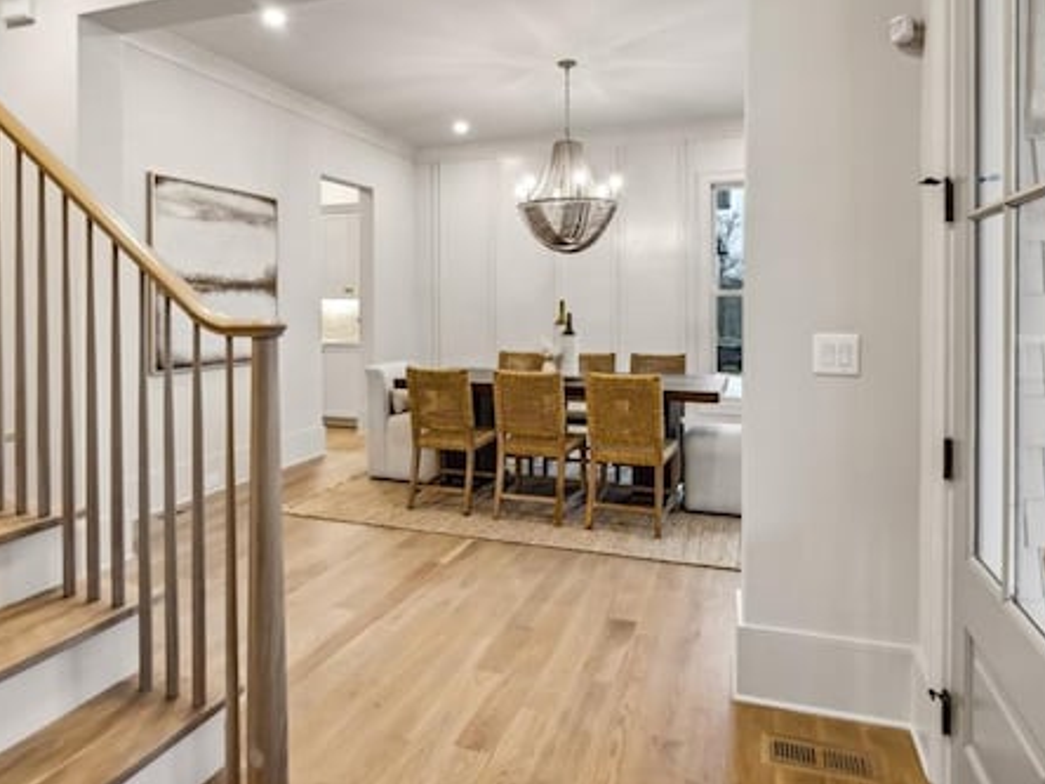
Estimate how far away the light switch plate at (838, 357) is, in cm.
218.9
